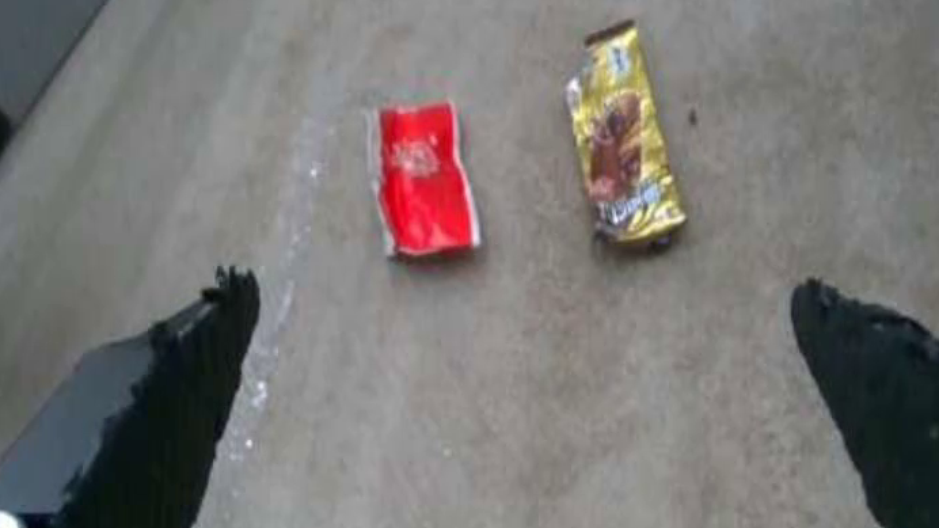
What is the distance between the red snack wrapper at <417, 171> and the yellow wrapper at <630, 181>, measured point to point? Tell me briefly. About 18.6cm apart.
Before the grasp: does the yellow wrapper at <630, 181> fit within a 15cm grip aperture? yes
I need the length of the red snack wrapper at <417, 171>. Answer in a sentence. It measures roughly 14.1cm.
